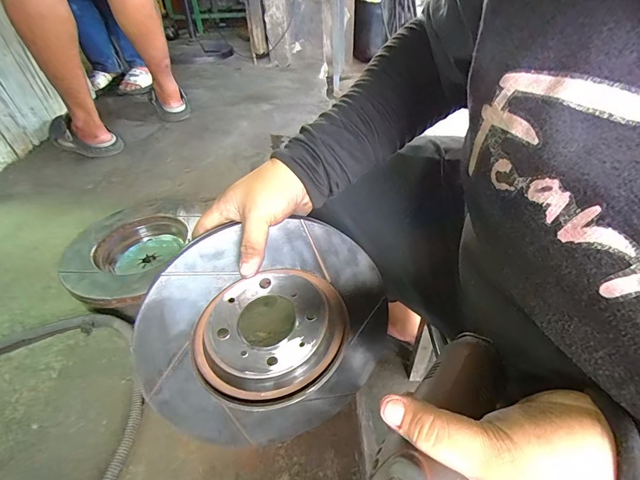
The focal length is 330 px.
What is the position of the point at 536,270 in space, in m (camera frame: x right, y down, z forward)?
(0.106, 0.015, 0.163)

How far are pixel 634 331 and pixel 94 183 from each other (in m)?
1.035

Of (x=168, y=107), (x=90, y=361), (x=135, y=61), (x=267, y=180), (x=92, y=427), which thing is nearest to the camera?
(x=267, y=180)

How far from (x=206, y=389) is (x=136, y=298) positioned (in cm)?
25.6

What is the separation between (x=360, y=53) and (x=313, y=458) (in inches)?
110.15

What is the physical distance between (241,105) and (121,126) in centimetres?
41.4

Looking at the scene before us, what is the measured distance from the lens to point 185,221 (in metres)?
0.644

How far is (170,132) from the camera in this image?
106.2 cm

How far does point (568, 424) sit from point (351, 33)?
2.782 m

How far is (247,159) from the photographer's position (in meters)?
0.918

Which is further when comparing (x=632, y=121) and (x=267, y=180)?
(x=267, y=180)

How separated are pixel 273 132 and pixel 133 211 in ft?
1.755

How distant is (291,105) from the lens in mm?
1277

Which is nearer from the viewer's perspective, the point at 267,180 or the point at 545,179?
the point at 545,179

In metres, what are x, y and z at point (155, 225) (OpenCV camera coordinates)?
(-0.330, -0.028, 0.667)

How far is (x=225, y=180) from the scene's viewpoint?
2.839 feet

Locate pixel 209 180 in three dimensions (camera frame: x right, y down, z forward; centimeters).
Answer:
(-28.5, -15.3, 85.6)

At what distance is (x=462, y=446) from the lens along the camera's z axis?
0.149 metres

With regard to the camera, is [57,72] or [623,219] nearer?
[623,219]

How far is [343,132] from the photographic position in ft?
0.977

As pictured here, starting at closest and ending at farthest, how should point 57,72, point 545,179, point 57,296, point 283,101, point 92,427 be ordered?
point 545,179, point 92,427, point 57,296, point 57,72, point 283,101

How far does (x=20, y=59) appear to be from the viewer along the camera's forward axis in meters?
1.004

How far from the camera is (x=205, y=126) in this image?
1.091 meters
